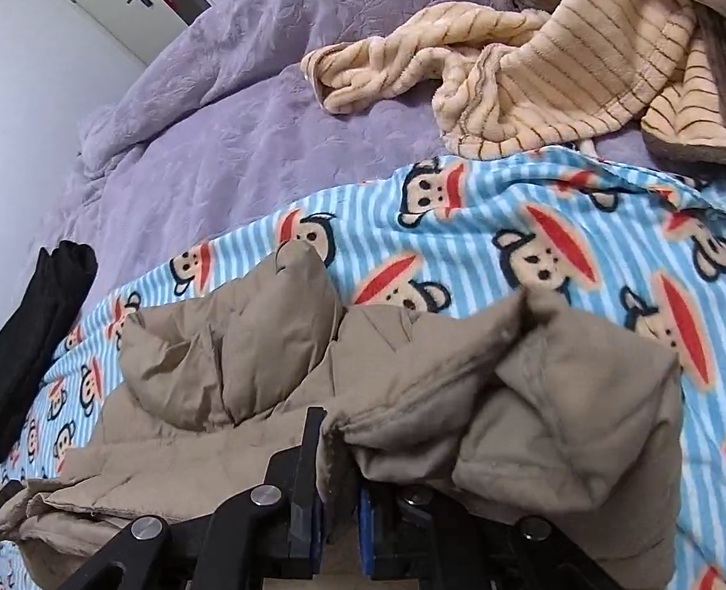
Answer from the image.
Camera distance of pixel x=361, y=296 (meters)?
Its depth is about 0.328 meters.
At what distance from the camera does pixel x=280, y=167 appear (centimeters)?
The depth is 45.8 centimeters.
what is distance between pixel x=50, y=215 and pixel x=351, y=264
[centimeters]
It comes to 104.2 centimeters.
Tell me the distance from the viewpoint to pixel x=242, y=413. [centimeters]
Roughly 28.8 centimeters.
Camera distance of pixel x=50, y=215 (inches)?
About 32.9 inches from the camera.
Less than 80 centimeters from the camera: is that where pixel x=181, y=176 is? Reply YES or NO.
YES
